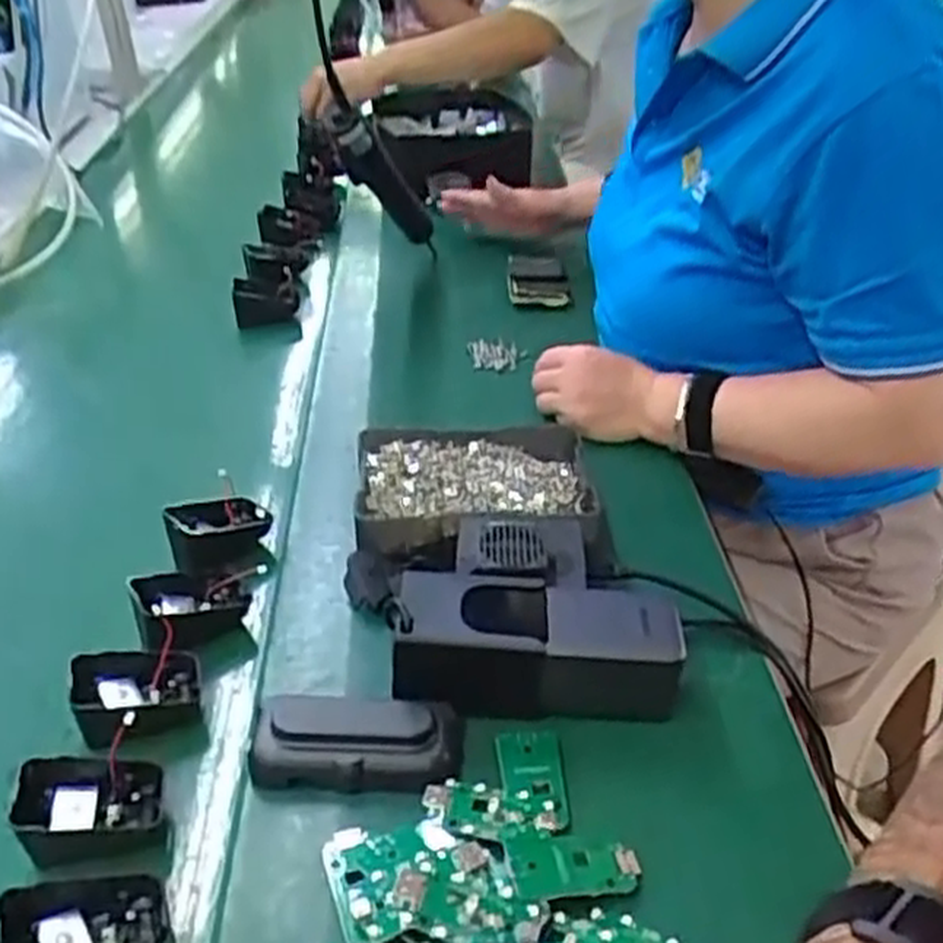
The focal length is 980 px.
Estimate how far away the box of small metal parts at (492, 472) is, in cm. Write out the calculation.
Edges: (360, 490), (592, 489)
Real size ≈ 16.1 cm
Apparent size = √((592 − 360)² + (490 − 489)²) = 232 px
Depth = focal length × real size ÷ apparent size = 980 × 16.1 ÷ 232 = 68.0 cm
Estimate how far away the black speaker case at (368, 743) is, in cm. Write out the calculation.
Edges: (251, 740), (462, 748)
Real size ≈ 11.0 cm
Apparent size = √((462 − 251)² + (748 − 740)²) = 211 px
Depth = focal length × real size ÷ apparent size = 980 × 11.0 ÷ 211 = 51.1 cm
